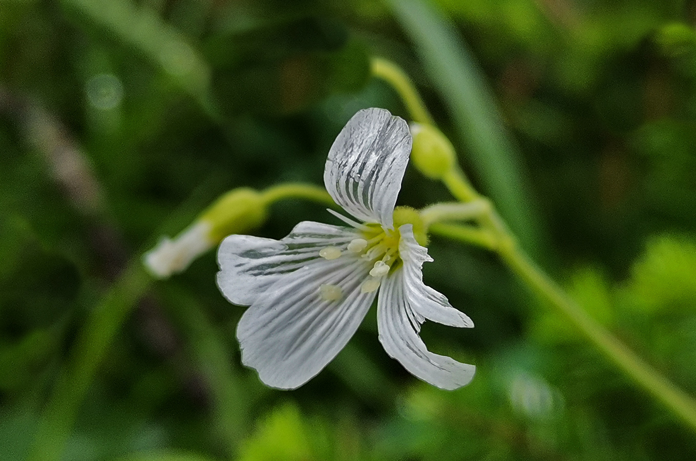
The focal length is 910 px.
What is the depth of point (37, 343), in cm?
8.9
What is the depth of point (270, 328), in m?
0.054
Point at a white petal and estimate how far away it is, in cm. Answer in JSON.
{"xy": [273, 258], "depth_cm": 5.5}
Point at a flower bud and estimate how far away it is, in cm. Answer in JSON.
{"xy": [207, 231], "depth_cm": 6.7}
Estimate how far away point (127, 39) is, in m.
0.083
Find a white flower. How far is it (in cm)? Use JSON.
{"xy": [342, 271], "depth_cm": 5.7}
